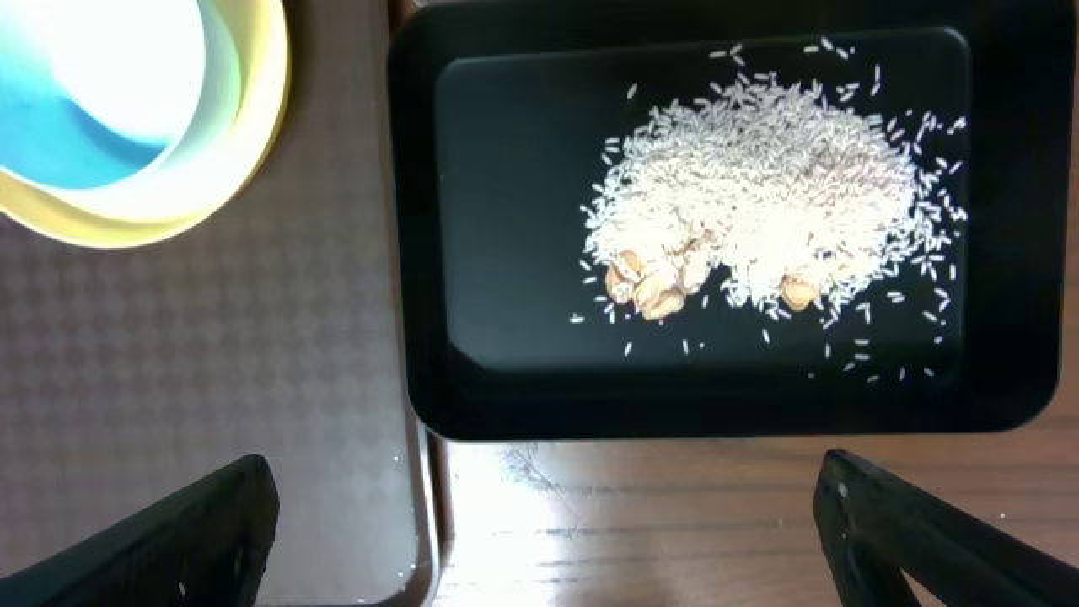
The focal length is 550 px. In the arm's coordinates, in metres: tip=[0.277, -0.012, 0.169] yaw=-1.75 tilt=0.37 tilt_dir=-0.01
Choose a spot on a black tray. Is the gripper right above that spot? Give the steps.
Black tray: at (515, 73)
Going straight down, the gripper lands at: (560, 349)
Gap right in the image ≈ -0.022 m
Gap up in the image ≈ 0.134 m
Image right, in the arm's axes = (cos(yaw), sin(yaw)) = (cos(-1.75), sin(-1.75)) = (-0.178, -0.984)
Image up, in the arm's axes = (-sin(yaw), cos(yaw)) = (0.984, -0.178)
Move = gap right × image right + gap up × image up = -0.022 × (-0.178, -0.984) + 0.134 × (0.984, -0.178) = (0.136, -0.002) m
Target = tip + move = (0.277, -0.012) + (0.136, -0.002) = (0.413, -0.014) m
Length of the move = √(0.136² + (-0.002)²) = 0.136 m
Lined up (within 0.02 m)? 0.136 ≥ 0.02, so no
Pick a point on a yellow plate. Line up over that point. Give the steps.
Yellow plate: at (46, 218)
Going straight down, the gripper lands at: (560, 349)
Gap right in the image ≈ -0.255 m
Gap up in the image ≈ 0.063 m
Image right, in the arm's axes = (cos(yaw), sin(yaw)) = (cos(-1.75), sin(-1.75)) = (-0.178, -0.984)
Image up, in the arm's axes = (-sin(yaw), cos(yaw)) = (0.984, -0.178)
Move = gap right × image right + gap up × image up = -0.255 × (-0.178, -0.984) + 0.063 × (0.984, -0.178) = (0.107, 0.240) m
Target = tip + move = (0.277, -0.012) + (0.107, 0.240) = (0.384, 0.228) m
Length of the move = √(0.107² + 0.240²) = 0.263 m
Already lined up (within 0.02 m)? 0.263 ≥ 0.02, so no
